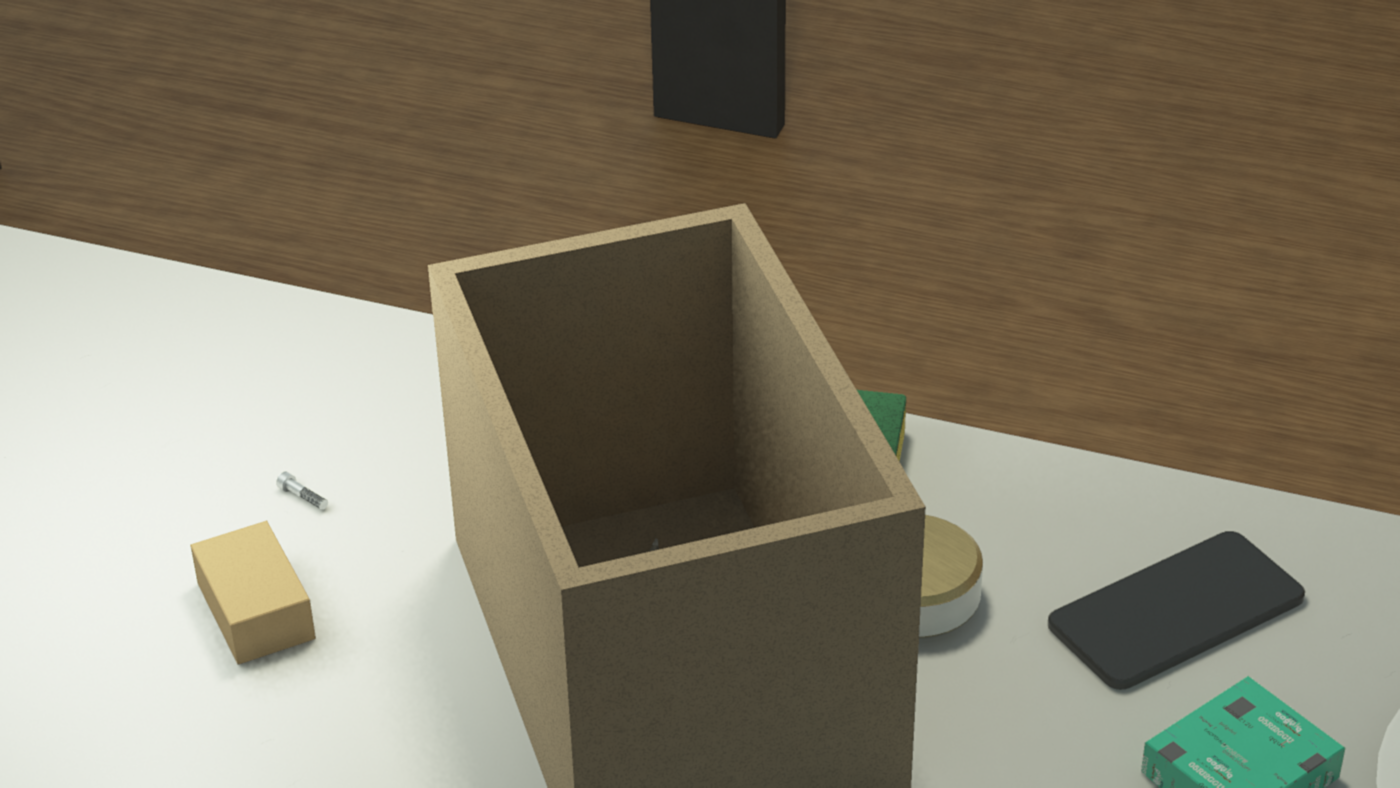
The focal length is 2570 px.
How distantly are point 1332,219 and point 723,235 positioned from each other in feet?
6.565

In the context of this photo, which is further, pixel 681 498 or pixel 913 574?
pixel 681 498

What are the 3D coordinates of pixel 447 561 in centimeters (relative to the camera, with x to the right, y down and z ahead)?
(-16.3, 10.8, 165.9)

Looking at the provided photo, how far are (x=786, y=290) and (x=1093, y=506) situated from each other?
0.305m

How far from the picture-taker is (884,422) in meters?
1.711

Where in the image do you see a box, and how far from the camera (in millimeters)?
(1243, 745), 1485 millimeters

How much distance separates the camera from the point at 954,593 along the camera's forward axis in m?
1.580

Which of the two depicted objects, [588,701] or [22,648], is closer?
[588,701]

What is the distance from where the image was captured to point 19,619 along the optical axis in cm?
162.3

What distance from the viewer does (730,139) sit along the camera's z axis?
11.716 ft

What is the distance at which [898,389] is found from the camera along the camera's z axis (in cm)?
313.0

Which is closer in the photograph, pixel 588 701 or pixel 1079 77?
pixel 588 701

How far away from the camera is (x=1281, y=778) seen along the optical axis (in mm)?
1465

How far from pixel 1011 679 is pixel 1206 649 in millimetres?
123

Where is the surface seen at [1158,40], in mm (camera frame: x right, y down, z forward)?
(670, -517, 3760)

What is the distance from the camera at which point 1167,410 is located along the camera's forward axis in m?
3.090

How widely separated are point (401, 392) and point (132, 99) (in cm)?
201.9

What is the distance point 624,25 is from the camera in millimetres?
3818
